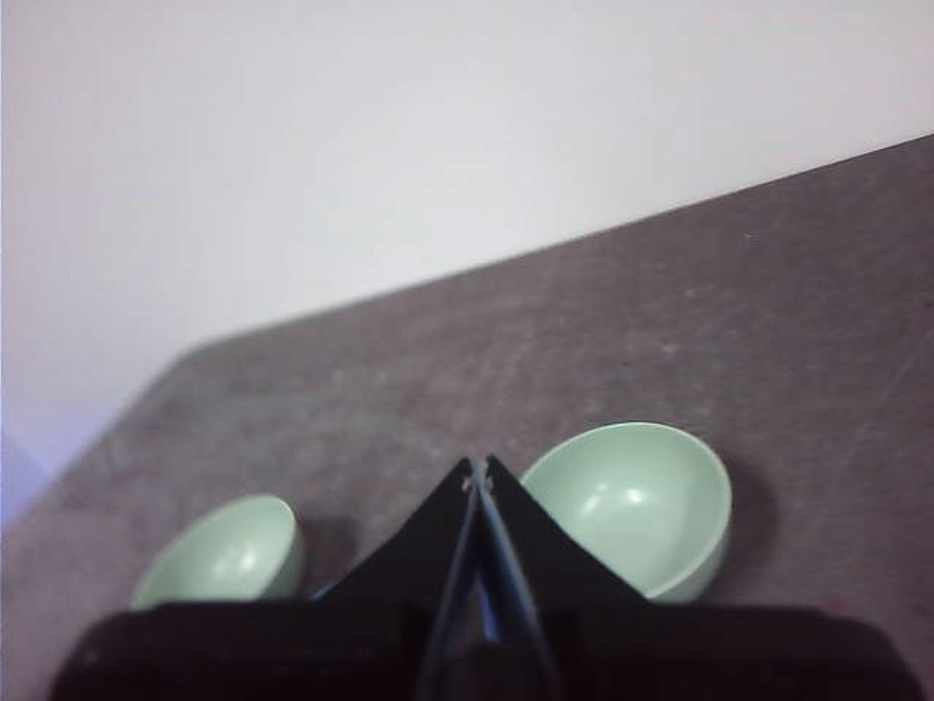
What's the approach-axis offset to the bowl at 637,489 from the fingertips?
0.261 metres

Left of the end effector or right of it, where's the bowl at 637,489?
right

